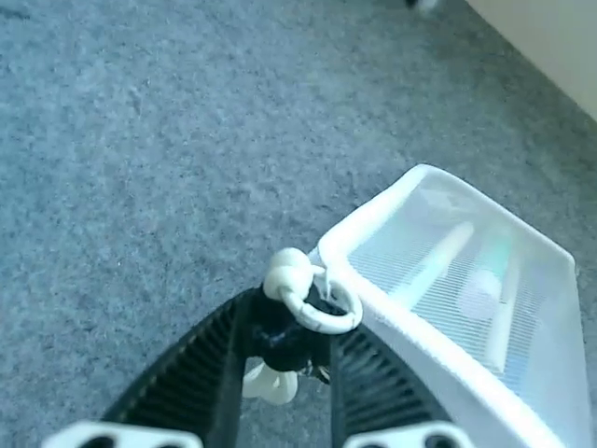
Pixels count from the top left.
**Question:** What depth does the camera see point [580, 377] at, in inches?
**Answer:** 10.3 inches.

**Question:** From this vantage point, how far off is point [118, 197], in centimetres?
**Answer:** 24.6 centimetres.

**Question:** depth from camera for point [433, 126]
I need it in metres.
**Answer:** 0.357 metres.

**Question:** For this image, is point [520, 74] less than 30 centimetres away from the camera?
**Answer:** No.

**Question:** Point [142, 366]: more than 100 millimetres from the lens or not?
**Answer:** Yes.

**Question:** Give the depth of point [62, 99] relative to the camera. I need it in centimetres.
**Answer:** 26.9 centimetres.

